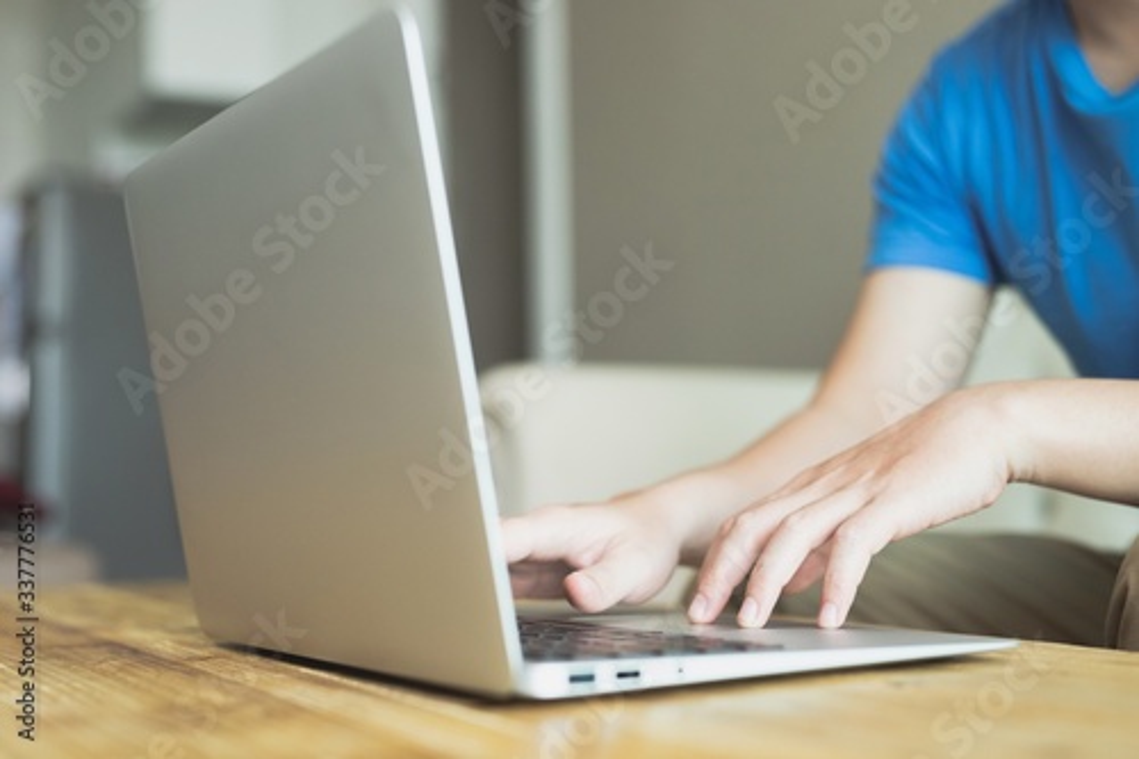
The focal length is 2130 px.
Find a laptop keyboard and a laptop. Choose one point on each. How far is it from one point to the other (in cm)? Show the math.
Laptop keyboard: pixel (618, 641), depth ~ 76.9 cm
Laptop: pixel (372, 409), depth ~ 73.1 cm
Difference in the image plane ~ 12.0 cm
Depth difference = 76.9 - 73.1 = 3.8 cm
Distance = sqrt(difference in the image plane**2 + depth difference**2) = sqrt(12.0**2 + 3.8**2) = 12.6 cm
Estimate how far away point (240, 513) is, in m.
0.848
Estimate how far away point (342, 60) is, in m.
0.728
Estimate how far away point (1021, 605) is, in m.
1.089
